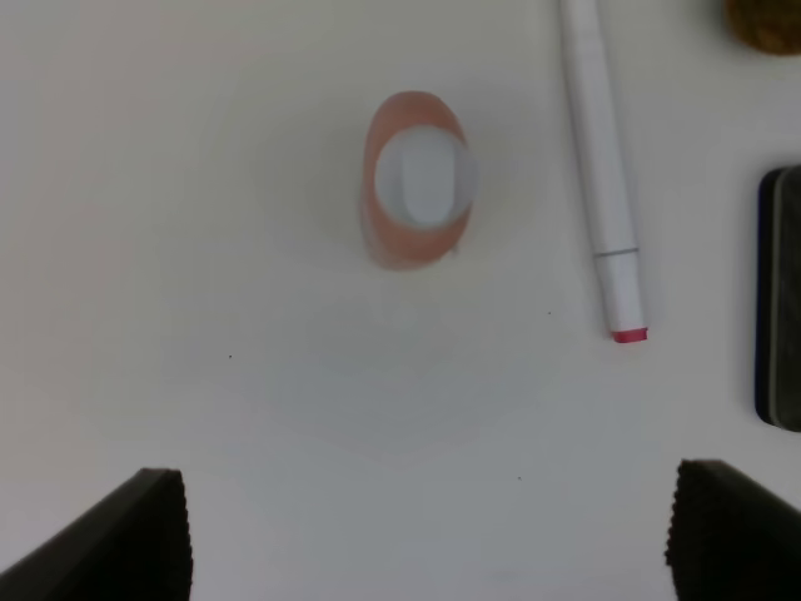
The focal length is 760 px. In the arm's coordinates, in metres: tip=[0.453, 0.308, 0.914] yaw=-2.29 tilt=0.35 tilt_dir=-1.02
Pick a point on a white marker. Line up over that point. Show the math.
White marker: pixel (616, 249)
Spot straight below the gripper: (363, 347)
Offset right in the image ≈ 0.106 m
Offset up in the image ≈ 0.040 m
Image right, in the arm's axes = (cos(yaw), sin(yaw)) = (cos(-2.29), sin(-2.29)) = (-0.659, -0.752)
Image up, in the arm's axes = (-sin(yaw), cos(yaw)) = (0.752, -0.659)
Move = offset right × image right + offset up × image up = 0.106 × (-0.659, -0.752) + 0.040 × (0.752, -0.659) = (-0.040, -0.106) m
New position = tip + move = (0.453, 0.308) + (-0.040, -0.106) = (0.413, 0.202) m
Length of the move = √((-0.040)² + (-0.106)²) = 0.113 m
Lined up already (within 0.02 m)? 0.113 ≥ 0.02, so no
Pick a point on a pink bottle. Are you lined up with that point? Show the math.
Pink bottle: pixel (421, 180)
Spot straight below the gripper: (363, 347)
Offset right in the image ≈ 0.011 m
Offset up in the image ≈ 0.059 m
Image right, in the arm's axes = (cos(yaw), sin(yaw)) = (cos(-2.29), sin(-2.29)) = (-0.659, -0.752)
Image up, in the arm's axes = (-sin(yaw), cos(yaw)) = (0.752, -0.659)
Move = offset right × image right + offset up × image up = 0.011 × (-0.659, -0.752) + 0.059 × (0.752, -0.659) = (0.037, -0.047) m
New position = tip + move = (0.453, 0.308) + (0.037, -0.047) = (0.490, 0.261) m
Length of the move = √(0.037² + (-0.047)²) = 0.060 m
Lined up (within 0.02 m)? 0.060 ≥ 0.02, so no
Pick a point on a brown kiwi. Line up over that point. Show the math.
Brown kiwi: pixel (766, 24)
Spot straight below the gripper: (363, 347)
Offset right in the image ≈ 0.159 m
Offset up in the image ≈ 0.127 m
Image right, in the arm's axes = (cos(yaw), sin(yaw)) = (cos(-2.29), sin(-2.29)) = (-0.659, -0.752)
Image up, in the arm's axes = (-sin(yaw), cos(yaw)) = (0.752, -0.659)
Move = offset right × image right + offset up × image up = 0.159 × (-0.659, -0.752) + 0.127 × (0.752, -0.659) = (-0.009, -0.203) m
New position = tip + move = (0.453, 0.308) + (-0.009, -0.203) = (0.444, 0.105) m
Length of the move = √((-0.009)² + (-0.203)²) = 0.203 m
Lined up already (within 0.02 m)? 0.203 ≥ 0.02, so no
